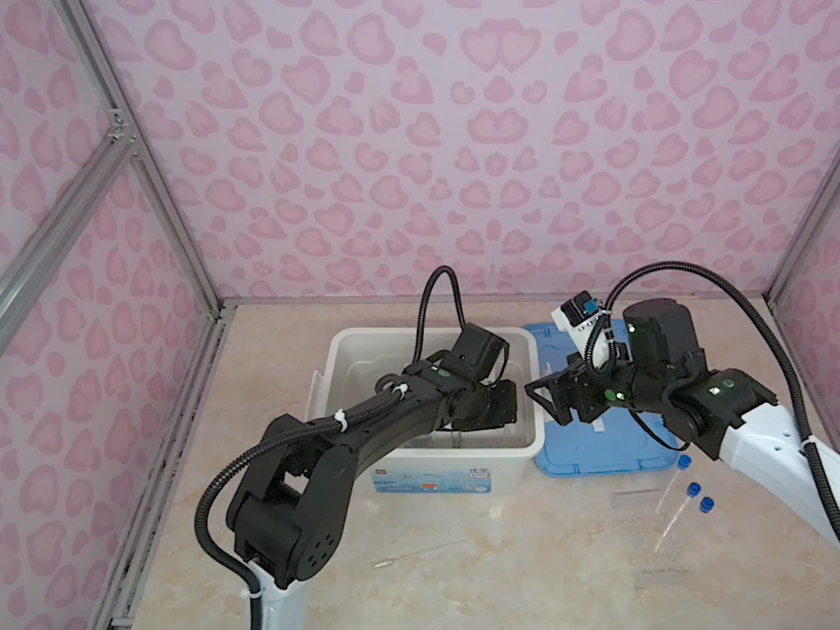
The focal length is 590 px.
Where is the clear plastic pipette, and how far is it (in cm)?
(382, 563), 88.0 cm
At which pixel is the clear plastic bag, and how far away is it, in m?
(650, 571), 0.843 m
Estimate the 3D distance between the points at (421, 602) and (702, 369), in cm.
51.9
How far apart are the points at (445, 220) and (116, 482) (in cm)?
72.0
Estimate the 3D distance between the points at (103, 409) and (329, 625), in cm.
48.9
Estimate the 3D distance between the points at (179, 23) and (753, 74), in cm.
87.0
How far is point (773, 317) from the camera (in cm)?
124.5
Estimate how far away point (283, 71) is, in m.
0.91
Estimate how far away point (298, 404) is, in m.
1.07
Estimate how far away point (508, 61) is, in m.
0.91
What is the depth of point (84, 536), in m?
0.87
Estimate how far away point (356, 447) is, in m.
0.55
